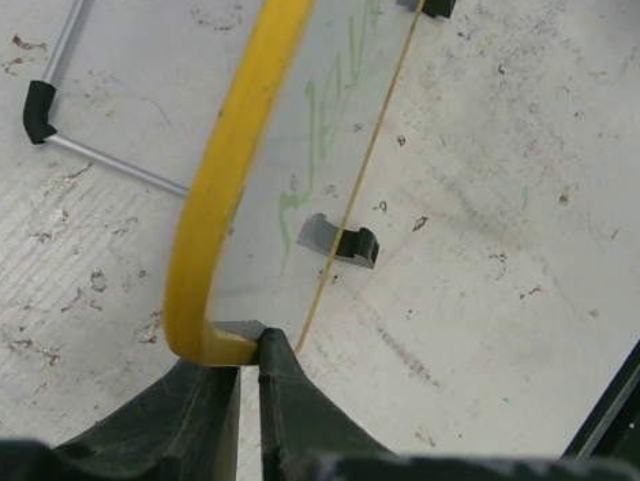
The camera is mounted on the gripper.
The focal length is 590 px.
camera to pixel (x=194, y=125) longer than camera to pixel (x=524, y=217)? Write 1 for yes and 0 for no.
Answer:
0
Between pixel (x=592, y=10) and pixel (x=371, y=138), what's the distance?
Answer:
~17.9 centimetres.
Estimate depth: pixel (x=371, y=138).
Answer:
~29.7 centimetres.
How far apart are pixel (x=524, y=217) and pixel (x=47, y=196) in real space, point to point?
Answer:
~25.3 centimetres.
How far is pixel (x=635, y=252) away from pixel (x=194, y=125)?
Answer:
~27.4 centimetres.
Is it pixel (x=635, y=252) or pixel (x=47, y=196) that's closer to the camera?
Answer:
Pixel (x=47, y=196).
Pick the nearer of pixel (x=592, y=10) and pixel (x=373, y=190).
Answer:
Pixel (x=373, y=190).
